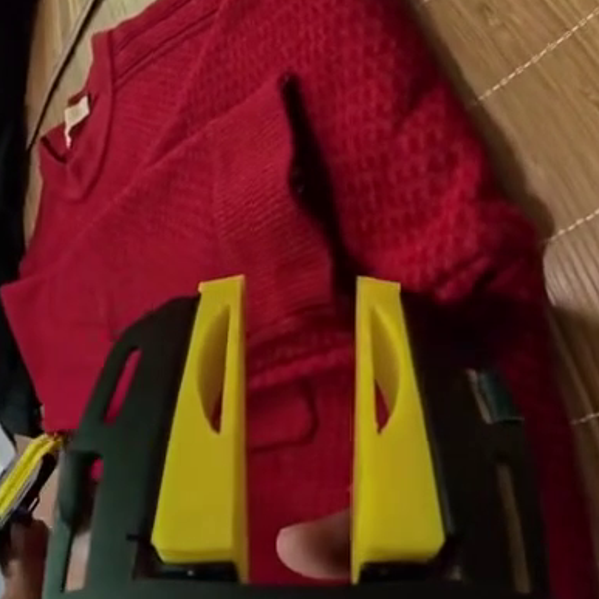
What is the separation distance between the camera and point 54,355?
435mm

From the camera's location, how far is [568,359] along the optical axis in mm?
141

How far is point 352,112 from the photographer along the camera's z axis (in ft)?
0.506

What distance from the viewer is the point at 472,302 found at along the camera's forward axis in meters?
0.139

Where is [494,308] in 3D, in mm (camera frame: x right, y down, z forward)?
(68, 3, 141)

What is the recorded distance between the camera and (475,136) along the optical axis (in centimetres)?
13.5

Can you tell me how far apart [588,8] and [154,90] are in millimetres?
259

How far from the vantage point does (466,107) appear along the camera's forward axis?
15.5cm

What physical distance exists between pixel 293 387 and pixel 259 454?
58 mm

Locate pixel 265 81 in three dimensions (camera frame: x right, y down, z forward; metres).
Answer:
(-0.016, -0.102, 0.187)

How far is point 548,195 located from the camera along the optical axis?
14.0 cm

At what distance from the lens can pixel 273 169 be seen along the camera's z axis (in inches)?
6.69

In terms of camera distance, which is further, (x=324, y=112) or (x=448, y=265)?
(x=324, y=112)

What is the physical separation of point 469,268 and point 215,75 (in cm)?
16.7

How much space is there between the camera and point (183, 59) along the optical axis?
0.799 feet

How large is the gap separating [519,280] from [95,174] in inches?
13.17

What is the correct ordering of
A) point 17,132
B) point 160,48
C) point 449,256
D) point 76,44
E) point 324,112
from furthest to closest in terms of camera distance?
point 17,132 → point 76,44 → point 160,48 → point 324,112 → point 449,256

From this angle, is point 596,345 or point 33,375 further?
point 33,375

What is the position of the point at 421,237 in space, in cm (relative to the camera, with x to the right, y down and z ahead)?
(4.2, -2.1, 14.3)

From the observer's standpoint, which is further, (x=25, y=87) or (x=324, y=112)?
(x=25, y=87)

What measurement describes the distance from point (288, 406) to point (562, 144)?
17.3 centimetres

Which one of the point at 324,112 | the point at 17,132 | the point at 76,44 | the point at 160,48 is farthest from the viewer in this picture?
the point at 17,132

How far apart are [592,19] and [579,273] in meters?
0.095
